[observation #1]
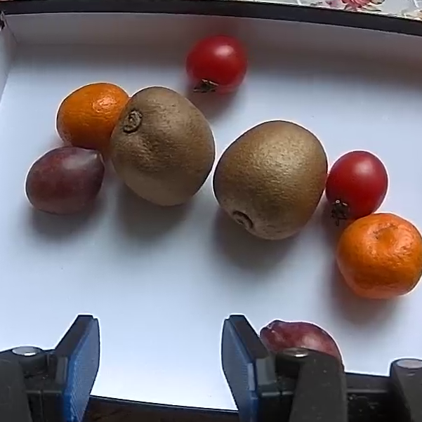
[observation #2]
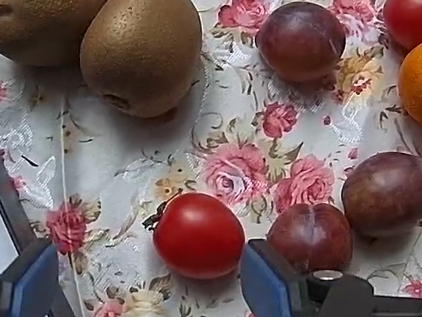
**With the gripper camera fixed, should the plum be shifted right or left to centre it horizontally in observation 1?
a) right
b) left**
a

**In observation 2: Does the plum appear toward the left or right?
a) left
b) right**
b

